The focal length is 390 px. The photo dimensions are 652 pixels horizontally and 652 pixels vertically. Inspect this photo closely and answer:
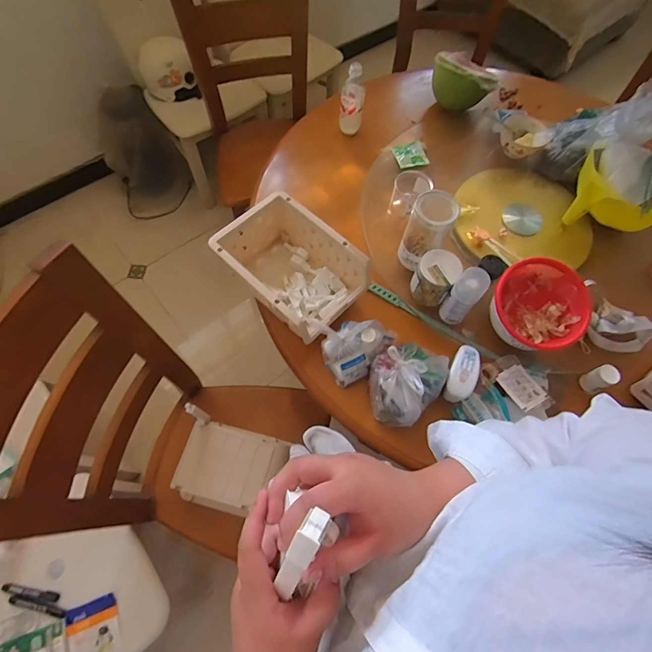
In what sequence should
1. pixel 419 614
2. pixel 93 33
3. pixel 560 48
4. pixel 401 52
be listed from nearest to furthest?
pixel 419 614 < pixel 93 33 < pixel 401 52 < pixel 560 48

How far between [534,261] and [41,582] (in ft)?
4.25

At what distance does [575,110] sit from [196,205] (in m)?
1.58

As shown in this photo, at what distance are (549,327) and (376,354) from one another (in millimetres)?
326

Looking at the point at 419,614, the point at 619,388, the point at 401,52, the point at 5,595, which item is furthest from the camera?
the point at 401,52

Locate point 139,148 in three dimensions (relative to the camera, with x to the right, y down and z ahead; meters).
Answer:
(-0.832, -0.792, 1.739)

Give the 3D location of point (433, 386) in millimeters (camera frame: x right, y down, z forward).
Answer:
(194, 108, 702)

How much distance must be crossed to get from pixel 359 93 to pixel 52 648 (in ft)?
4.78

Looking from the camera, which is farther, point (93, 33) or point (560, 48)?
point (560, 48)

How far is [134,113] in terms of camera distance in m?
1.65

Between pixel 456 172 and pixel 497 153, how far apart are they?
0.12 m

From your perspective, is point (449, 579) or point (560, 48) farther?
point (560, 48)

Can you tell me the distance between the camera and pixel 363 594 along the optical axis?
12.77 inches

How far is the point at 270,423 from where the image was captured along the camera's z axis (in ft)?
3.56

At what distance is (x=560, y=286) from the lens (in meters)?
0.74

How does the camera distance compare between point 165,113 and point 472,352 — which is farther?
point 165,113

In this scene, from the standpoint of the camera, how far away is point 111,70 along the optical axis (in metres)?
1.61

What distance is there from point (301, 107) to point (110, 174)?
100.1cm

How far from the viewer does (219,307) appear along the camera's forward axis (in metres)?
1.80

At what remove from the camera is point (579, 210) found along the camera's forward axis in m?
0.91

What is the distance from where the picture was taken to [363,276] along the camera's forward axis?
2.550 ft

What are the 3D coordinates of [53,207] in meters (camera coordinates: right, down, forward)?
(-1.281, -0.556, 1.835)

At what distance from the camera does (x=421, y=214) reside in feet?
2.39
